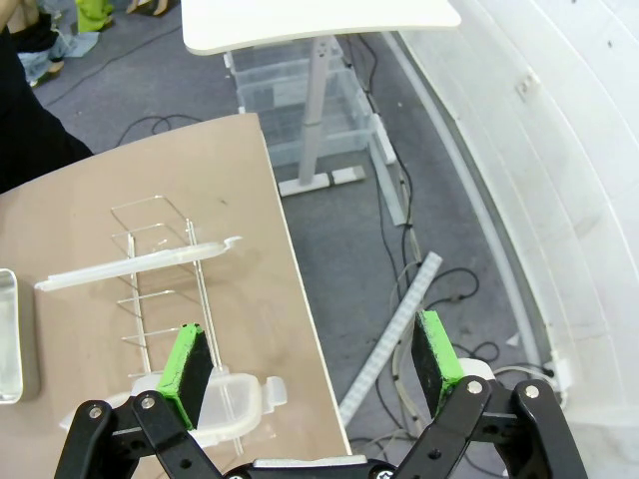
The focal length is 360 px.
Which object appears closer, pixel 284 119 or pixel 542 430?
pixel 542 430

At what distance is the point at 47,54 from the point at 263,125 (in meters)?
1.45

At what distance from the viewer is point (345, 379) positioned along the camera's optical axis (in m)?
1.26

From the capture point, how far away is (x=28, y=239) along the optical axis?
1.429 feet

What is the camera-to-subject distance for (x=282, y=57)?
63.00 inches

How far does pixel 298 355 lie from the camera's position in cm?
42.0

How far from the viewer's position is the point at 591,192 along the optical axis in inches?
36.18

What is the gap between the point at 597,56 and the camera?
71.7cm

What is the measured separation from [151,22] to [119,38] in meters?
0.21

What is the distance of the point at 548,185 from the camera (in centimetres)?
111.0

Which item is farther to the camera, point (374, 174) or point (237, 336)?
point (374, 174)

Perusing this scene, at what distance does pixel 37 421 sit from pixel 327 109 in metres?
1.58

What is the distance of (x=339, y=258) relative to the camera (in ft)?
4.57

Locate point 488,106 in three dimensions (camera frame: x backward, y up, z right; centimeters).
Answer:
(-130.5, 57.5, 69.2)

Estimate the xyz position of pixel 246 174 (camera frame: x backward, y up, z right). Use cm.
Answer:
(-49.0, 10.0, -10.1)

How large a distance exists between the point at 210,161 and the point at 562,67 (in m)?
1.09

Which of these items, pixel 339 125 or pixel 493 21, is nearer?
pixel 493 21

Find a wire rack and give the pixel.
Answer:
[165, 289]
